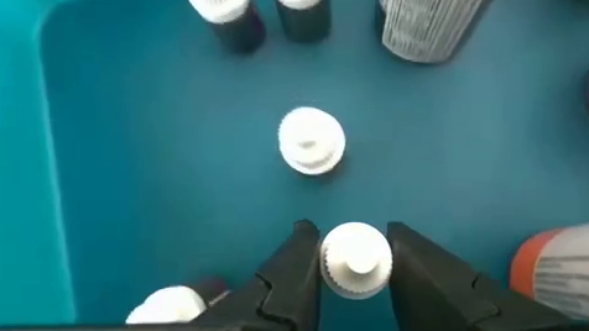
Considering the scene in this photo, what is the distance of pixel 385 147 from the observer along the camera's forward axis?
0.140 meters

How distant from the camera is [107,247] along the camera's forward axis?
15.0cm

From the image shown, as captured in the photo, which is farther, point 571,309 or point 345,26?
point 345,26

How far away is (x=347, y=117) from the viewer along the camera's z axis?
0.143m

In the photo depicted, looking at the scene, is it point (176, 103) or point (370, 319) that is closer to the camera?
point (370, 319)

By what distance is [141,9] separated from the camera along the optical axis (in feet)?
0.520

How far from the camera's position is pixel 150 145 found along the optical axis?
0.501 ft

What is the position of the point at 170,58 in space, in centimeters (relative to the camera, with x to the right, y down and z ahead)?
(-4.7, -4.1, 15.6)

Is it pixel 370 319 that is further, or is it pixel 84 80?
pixel 84 80

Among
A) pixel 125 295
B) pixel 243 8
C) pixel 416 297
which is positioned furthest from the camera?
pixel 125 295

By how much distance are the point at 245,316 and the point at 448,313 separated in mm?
33

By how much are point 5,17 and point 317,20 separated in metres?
0.111

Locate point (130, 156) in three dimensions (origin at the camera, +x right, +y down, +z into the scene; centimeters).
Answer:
(-6.1, -0.3, 15.3)

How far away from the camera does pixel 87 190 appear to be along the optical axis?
6.02 inches

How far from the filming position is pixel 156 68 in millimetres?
156

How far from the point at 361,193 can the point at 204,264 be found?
0.061m

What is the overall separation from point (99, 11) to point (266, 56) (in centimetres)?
6.9

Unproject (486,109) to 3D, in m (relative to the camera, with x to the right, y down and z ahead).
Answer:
(0.067, -0.020, 0.137)

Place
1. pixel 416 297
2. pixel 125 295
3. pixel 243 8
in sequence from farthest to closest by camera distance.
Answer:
pixel 125 295
pixel 243 8
pixel 416 297

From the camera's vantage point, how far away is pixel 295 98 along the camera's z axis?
14.7 cm

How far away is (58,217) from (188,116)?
60mm

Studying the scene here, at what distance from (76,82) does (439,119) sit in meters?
0.137

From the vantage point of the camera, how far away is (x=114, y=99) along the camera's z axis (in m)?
0.157
